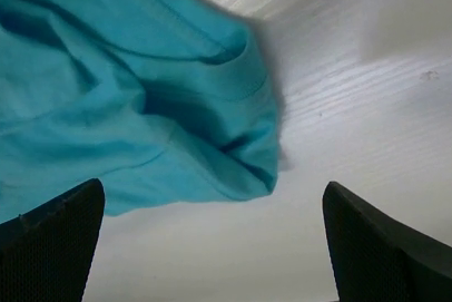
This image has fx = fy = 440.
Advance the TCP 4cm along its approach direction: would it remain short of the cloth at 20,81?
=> yes
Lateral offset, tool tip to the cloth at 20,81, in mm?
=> 103 to the left
